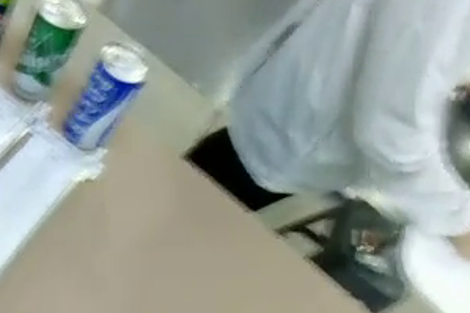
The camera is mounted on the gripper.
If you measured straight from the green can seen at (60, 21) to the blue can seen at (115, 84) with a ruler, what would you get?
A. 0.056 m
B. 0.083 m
B

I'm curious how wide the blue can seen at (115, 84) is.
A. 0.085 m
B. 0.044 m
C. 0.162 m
B

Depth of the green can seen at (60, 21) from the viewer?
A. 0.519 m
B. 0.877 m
A

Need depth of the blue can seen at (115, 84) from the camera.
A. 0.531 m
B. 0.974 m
A

